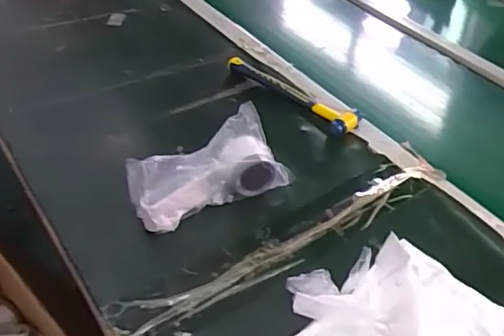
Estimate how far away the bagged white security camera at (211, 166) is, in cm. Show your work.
Edges: (131, 202), (266, 138)
Real size parallel to the image plane: about 17.6 cm
Size in pixels = sqrt((266 - 131)^2 + (202 - 138)^2) = 149 px
Focal length: about 530 px
Distance from the camera = focal length * real size / size in pixels = 530 * 17.6 / 149 = 62.6 cm
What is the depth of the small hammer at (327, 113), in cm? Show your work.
Edges: (229, 68), (358, 126)
Real size parallel to the image plane: about 21.7 cm
Size in pixels = sqrt((358 - 229)^2 + (126 - 68)^2) = 141 px
Distance from the camera = focal length * real size / size in pixels = 530 * 21.7 / 141 = 81.6 cm
